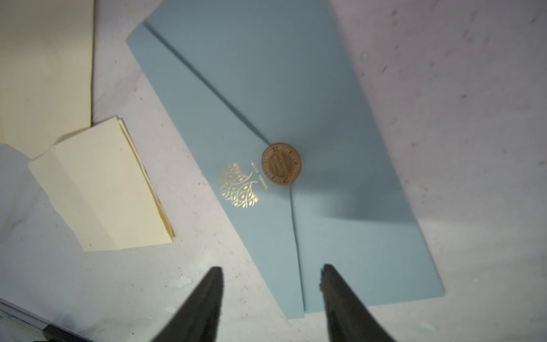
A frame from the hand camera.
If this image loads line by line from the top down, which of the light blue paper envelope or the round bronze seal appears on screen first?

the light blue paper envelope

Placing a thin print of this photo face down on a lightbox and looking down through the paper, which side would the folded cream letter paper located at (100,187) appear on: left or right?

right

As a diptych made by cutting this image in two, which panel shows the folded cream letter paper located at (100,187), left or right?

left

